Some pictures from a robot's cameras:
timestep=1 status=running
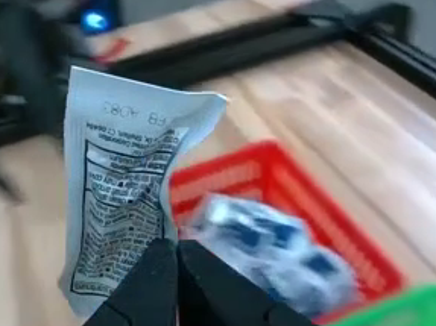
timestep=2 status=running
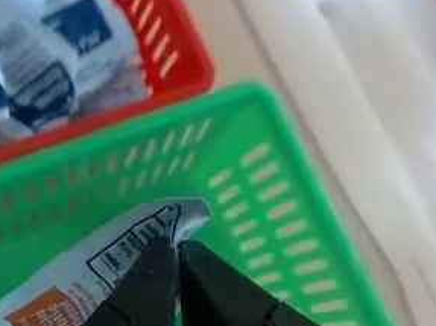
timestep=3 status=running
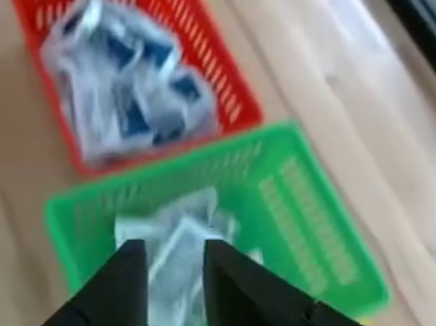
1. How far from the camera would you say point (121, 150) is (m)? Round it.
0.27
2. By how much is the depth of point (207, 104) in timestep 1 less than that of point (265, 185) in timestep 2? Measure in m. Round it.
0.08
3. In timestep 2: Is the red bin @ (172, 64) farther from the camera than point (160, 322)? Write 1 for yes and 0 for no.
1
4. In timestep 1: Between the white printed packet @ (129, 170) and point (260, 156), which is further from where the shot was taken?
point (260, 156)
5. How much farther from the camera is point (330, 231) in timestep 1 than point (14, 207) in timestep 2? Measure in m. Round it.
0.20
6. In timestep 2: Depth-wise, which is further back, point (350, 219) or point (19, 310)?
point (350, 219)
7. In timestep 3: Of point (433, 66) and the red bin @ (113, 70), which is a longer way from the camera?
point (433, 66)
